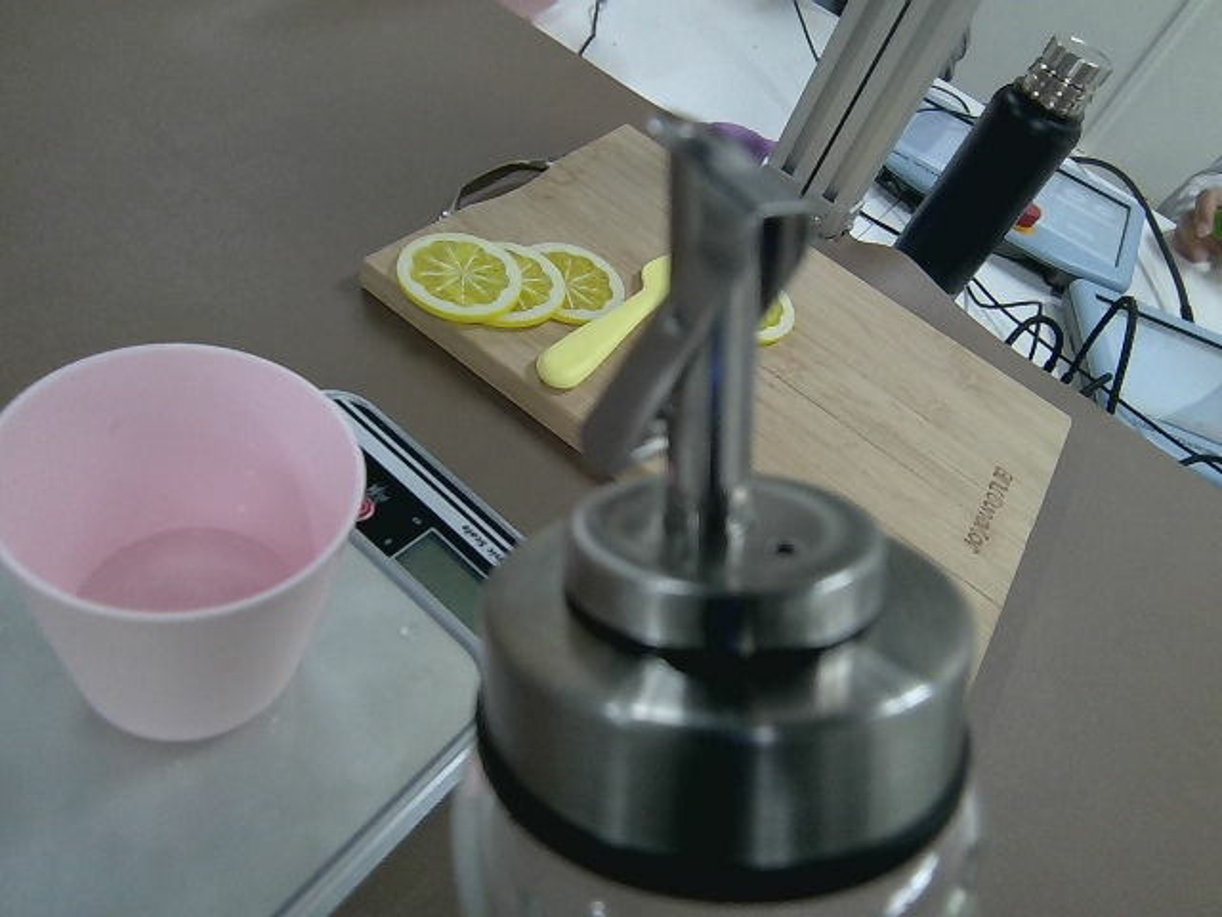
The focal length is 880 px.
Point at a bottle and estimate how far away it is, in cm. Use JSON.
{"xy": [1028, 128], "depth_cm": 63.8}
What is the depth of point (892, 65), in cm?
49.7
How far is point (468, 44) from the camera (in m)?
0.601
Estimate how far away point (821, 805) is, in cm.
14.0
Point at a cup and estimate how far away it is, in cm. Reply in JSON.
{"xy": [184, 478], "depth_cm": 24.0}
